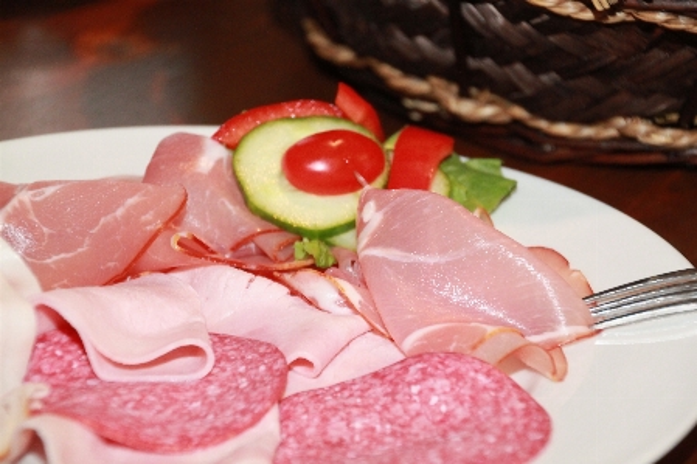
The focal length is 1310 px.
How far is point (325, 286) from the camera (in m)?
0.45
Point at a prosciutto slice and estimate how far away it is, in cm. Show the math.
Pixel: (463, 283)
Edges: (357, 224), (565, 342)
Size in the image = sqrt((565 - 357)^2 + (342 - 224)^2) = 239 px
Physical size: about 8.0 cm
Distance from the camera = focal length * physical size / size in the image = 1310 * 8.0 / 239 = 43.8 cm
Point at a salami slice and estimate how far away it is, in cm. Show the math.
Pixel: (162, 402)
Edges: (28, 380), (280, 396)
Size in the image = sqrt((280 - 28)^2 + (396 - 380)^2) = 253 px
Physical size: about 7.6 cm
Distance from the camera = focal length * physical size / size in the image = 1310 * 7.6 / 253 = 39.4 cm
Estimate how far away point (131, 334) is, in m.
0.42
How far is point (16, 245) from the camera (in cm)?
44.3
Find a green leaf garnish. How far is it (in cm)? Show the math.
Pixel: (477, 182)
Edges: (440, 166), (508, 194)
Size in the image = sqrt((508 - 440)^2 + (194 - 166)^2) = 74 px
Physical size: about 2.8 cm
Distance from the camera = focal length * physical size / size in the image = 1310 * 2.8 / 74 = 49.6 cm
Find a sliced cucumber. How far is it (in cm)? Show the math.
Pixel: (280, 188)
Edges: (247, 134), (343, 232)
Size in the image = sqrt((343 - 247)^2 + (232 - 134)^2) = 137 px
Physical size: about 5.1 cm
Distance from the camera = focal length * physical size / size in the image = 1310 * 5.1 / 137 = 48.8 cm
